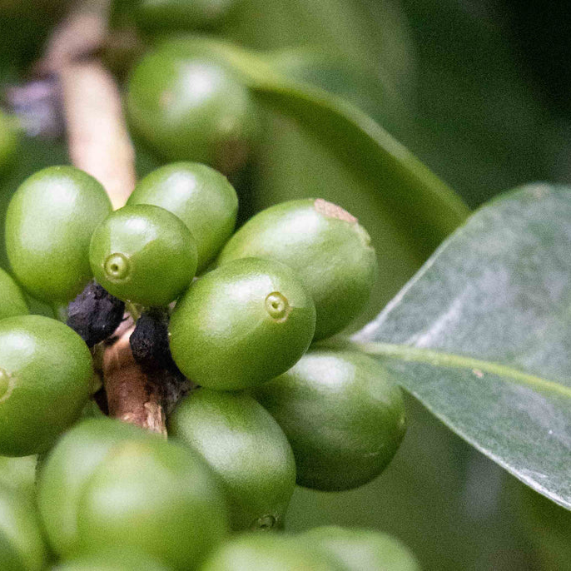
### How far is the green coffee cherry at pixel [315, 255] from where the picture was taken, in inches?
5 in.

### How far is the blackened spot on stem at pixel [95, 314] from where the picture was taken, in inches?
5 in.

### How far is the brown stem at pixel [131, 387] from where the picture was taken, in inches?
5 in.

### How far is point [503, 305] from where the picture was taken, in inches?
6 in.

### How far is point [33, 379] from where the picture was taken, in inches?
4 in.

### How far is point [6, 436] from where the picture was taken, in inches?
4 in.

